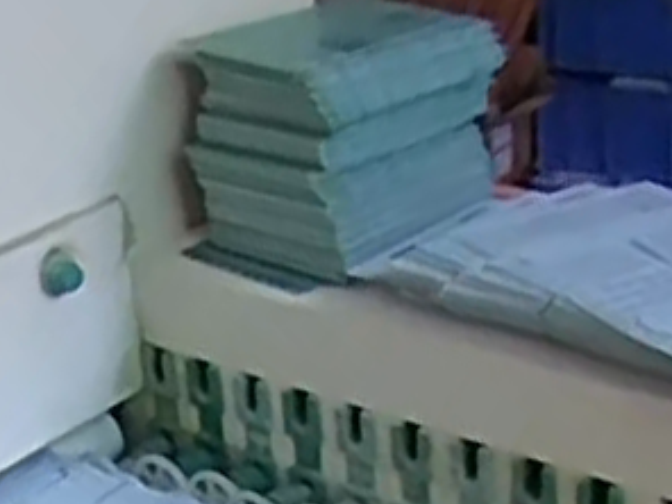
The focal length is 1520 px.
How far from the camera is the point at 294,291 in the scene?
83.6 centimetres

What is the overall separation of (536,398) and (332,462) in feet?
0.484

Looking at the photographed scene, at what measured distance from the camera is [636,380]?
2.229ft

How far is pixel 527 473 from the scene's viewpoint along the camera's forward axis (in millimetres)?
746

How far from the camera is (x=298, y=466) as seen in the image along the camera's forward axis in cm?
84.0

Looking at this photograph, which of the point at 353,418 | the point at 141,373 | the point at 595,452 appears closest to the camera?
the point at 595,452

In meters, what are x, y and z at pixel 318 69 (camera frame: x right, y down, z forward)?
(-0.009, -0.095, 0.797)

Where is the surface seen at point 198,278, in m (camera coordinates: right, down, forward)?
(-0.078, 0.015, 0.854)

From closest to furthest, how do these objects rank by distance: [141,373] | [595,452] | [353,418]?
[595,452] → [353,418] → [141,373]

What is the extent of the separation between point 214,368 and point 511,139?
7.094 ft

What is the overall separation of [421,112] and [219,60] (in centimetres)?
11.6

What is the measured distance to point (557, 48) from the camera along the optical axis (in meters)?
2.864

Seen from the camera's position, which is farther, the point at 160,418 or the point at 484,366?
the point at 160,418

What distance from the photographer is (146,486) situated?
822mm

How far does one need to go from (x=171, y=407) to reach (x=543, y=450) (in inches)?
10.00

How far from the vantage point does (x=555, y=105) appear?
9.549 feet

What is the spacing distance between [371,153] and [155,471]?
214 mm

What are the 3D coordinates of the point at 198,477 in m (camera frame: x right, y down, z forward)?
(-0.077, 0.127, 0.842)

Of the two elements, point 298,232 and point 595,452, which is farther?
point 298,232

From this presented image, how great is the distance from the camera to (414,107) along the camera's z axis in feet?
2.773

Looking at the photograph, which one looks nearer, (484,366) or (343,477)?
(484,366)

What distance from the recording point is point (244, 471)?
34.23 inches

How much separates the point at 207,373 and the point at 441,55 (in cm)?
22.2
